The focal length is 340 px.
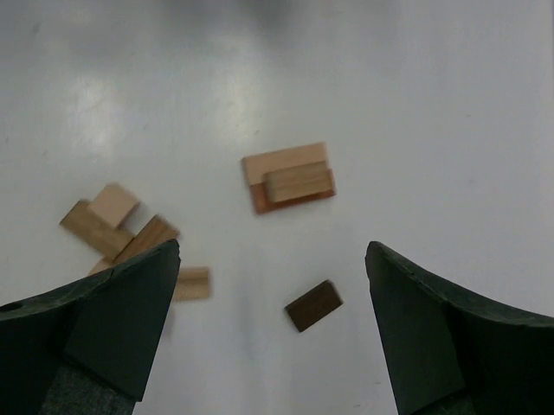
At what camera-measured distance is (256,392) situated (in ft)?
1.244

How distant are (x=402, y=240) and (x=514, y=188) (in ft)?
0.622

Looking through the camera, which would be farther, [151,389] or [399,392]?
[151,389]

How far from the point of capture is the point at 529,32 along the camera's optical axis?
465 millimetres

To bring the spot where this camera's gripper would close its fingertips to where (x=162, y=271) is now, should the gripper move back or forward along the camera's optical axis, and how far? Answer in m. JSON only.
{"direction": "back", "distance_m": 0.019}

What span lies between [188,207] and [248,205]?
0.064m

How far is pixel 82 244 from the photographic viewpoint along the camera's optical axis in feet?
1.086

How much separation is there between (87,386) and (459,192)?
456mm

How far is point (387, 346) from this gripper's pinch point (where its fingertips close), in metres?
0.060

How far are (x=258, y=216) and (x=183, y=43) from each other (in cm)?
19.6

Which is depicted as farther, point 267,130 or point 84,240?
point 267,130

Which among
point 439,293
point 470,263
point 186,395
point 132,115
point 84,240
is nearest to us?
point 439,293

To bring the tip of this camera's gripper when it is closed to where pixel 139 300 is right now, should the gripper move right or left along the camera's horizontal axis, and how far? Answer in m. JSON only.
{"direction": "left", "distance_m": 0.042}

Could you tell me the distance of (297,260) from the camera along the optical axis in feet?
1.269

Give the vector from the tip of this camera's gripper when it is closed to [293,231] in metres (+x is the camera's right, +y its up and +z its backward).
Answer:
(0.016, -0.010, -0.235)

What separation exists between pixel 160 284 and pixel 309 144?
285 millimetres

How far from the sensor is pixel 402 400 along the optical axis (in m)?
0.103

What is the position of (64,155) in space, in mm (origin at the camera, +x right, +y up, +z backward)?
(-211, 49, -324)

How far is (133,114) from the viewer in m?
0.339

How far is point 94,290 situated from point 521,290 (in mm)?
552

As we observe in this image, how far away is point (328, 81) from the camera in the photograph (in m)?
0.390

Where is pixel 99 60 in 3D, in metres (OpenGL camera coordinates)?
(-0.180, 0.143, -0.330)

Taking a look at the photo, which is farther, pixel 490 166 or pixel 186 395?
pixel 490 166

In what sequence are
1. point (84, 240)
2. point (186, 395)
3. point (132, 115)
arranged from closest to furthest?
point (84, 240) → point (132, 115) → point (186, 395)

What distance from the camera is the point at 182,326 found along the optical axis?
0.357m

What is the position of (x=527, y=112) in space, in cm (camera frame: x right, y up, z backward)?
(33.8, 12.9, -46.7)

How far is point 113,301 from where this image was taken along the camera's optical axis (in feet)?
0.309
